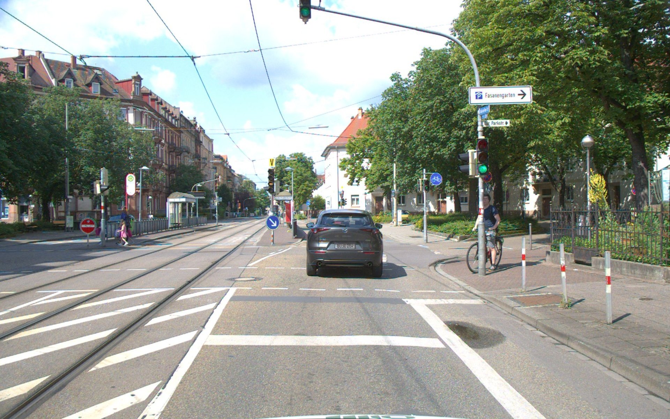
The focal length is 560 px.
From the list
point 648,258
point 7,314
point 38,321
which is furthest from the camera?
point 648,258

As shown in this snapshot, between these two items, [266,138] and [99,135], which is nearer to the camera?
[266,138]

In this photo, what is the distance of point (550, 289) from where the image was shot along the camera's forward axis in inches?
394

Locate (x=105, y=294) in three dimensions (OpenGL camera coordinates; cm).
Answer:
(-431, -155, -1036)

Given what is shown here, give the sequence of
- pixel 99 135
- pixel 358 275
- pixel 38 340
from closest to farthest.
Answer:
pixel 38 340
pixel 358 275
pixel 99 135

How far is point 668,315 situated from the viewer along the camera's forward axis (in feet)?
24.7

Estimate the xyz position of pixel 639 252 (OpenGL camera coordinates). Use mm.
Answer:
(6439, -946, -12142)

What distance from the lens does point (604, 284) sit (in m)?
10.3

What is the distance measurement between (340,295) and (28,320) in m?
4.88

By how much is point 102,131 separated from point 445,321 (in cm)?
5316

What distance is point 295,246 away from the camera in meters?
24.1

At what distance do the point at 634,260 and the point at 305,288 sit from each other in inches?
259

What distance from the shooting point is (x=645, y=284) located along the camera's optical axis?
1003 centimetres

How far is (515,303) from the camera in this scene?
8846 mm

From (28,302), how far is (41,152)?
39.2 metres

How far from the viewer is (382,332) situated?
713cm

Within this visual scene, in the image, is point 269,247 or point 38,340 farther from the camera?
point 269,247

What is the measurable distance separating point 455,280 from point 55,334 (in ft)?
27.5

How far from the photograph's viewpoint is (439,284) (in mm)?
11893

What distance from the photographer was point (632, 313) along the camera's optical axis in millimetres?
7778

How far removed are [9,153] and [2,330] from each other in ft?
102

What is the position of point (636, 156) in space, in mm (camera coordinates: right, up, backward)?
(11705, 1853, -22280)

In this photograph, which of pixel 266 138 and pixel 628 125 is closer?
pixel 628 125
